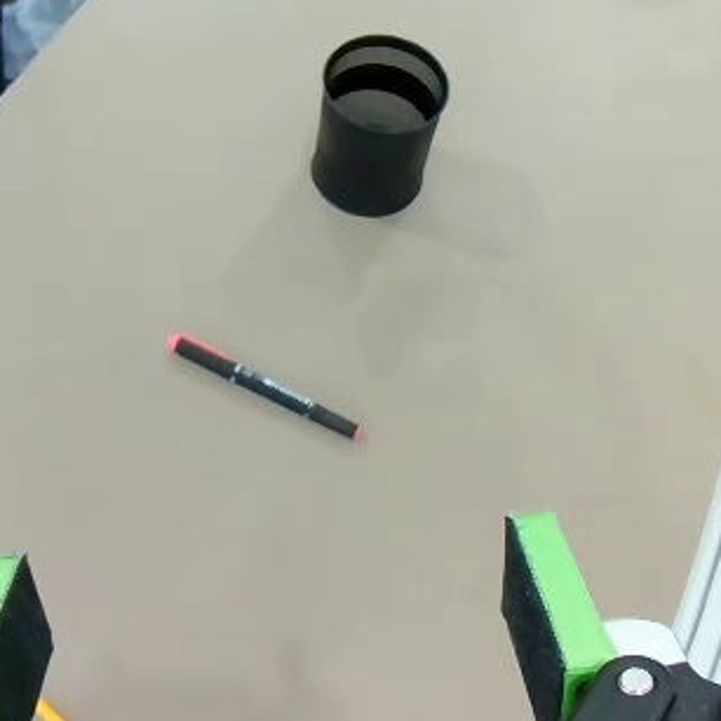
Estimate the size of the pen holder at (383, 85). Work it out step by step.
Physical size ≈ 12.6 cm
Edge pixels: (347, 212), (398, 39)
Apparent size = sqrt((398 - 347)^2 + (212 - 39)^2) = 180 px
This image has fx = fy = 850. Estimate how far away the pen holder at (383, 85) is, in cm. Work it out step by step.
Distance = focal length * physical size / apparent size = 850 * 12.6 / 180 = 59.5 cm
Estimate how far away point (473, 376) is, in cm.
55.1
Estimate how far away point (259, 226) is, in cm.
59.6
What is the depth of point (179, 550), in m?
0.499
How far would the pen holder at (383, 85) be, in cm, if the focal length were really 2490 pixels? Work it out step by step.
Distance = focal length * physical size / apparent size = 2490 * 12.6 / 180 = 174.3 cm
